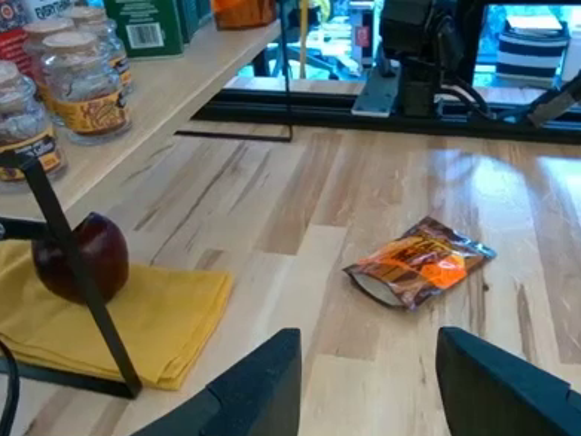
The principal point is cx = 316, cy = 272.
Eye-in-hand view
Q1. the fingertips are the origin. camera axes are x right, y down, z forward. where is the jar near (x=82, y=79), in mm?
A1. [-148, -133, 173]

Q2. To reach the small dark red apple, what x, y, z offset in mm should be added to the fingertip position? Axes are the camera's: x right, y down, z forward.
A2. [-174, -41, 258]

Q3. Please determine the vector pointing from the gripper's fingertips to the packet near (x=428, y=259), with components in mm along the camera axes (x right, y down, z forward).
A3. [88, -31, 309]

